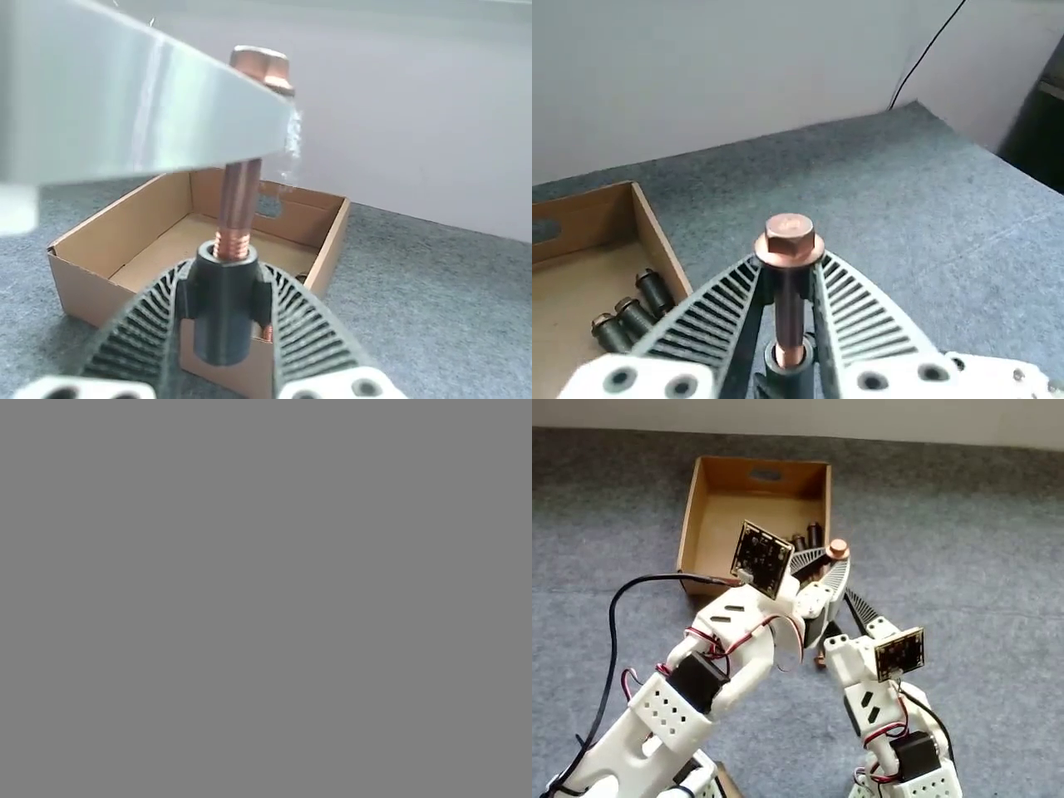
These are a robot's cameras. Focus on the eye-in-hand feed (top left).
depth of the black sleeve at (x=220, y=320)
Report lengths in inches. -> roughly 4.5in
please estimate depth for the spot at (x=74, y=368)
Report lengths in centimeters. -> roughly 7.7cm
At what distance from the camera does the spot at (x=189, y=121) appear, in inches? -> roughly 2.6in
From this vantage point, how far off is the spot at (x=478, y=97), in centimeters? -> roughly 38.1cm
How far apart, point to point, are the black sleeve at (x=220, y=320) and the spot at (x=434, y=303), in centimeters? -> roughly 28.0cm
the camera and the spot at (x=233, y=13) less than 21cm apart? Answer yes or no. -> no
